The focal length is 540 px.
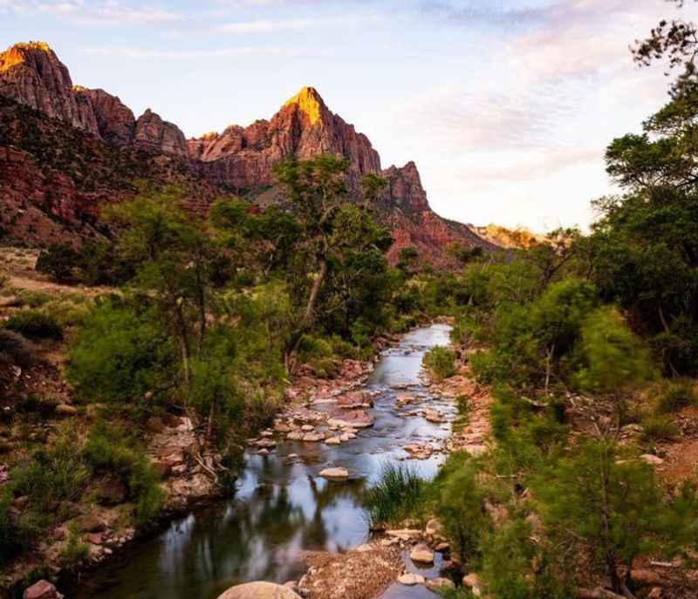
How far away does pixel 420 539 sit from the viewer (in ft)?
36.3

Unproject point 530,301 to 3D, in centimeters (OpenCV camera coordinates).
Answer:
(756, 7, 2228)

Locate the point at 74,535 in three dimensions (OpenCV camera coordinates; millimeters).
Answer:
(-5183, 4466, 10125)

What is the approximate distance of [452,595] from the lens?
8.25 meters

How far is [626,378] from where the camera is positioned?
6582 millimetres

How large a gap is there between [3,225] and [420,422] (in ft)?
164

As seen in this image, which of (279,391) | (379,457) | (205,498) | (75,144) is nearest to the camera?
(205,498)

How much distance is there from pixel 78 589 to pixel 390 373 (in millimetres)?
23984

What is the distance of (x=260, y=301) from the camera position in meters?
23.8

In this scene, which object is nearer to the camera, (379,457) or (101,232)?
(379,457)

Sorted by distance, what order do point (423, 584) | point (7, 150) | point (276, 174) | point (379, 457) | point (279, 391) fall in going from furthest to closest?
point (7, 150) > point (276, 174) > point (279, 391) > point (379, 457) > point (423, 584)

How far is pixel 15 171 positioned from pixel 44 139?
9928mm

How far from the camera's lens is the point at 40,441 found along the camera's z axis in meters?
13.0

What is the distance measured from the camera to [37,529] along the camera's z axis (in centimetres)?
959

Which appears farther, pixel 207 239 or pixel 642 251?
pixel 642 251

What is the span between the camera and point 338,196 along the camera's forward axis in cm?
2891

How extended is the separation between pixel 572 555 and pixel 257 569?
5.88 meters

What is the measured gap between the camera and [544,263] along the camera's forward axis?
2266cm

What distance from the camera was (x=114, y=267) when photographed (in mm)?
36375

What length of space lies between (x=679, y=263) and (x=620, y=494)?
46.0 ft

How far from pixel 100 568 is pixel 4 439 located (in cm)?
479

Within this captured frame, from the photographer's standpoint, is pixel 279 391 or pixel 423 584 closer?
pixel 423 584

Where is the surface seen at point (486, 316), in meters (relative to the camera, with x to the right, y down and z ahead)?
(9.01, 1.09, 35.12)
